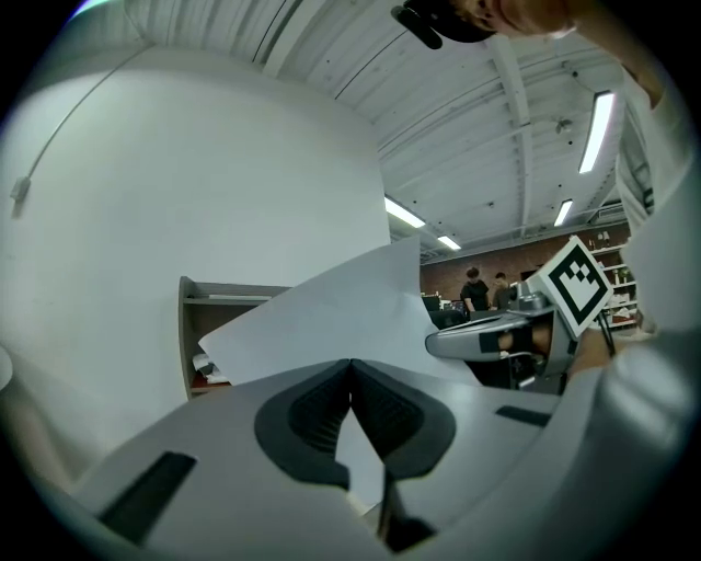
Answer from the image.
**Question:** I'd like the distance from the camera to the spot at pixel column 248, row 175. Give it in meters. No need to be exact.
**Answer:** About 0.52 meters.

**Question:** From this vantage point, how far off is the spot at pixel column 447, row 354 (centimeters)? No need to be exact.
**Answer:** About 14 centimeters.

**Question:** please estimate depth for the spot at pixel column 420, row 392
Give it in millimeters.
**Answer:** About 61 millimeters.

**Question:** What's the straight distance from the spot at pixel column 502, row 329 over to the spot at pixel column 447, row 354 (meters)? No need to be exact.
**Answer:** About 0.06 meters.

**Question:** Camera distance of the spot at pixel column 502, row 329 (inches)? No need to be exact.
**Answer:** About 4 inches.

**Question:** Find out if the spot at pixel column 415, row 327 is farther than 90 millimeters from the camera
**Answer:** Yes.

